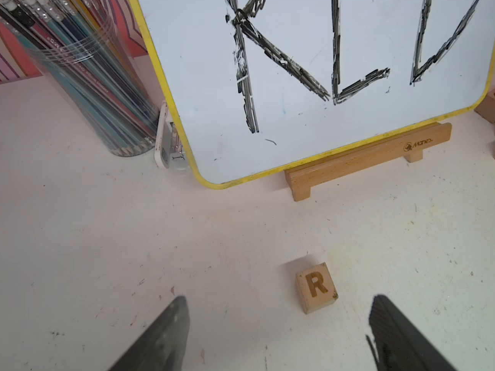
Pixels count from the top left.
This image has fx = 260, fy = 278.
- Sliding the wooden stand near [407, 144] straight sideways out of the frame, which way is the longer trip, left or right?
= left
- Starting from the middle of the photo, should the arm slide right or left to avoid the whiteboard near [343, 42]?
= left
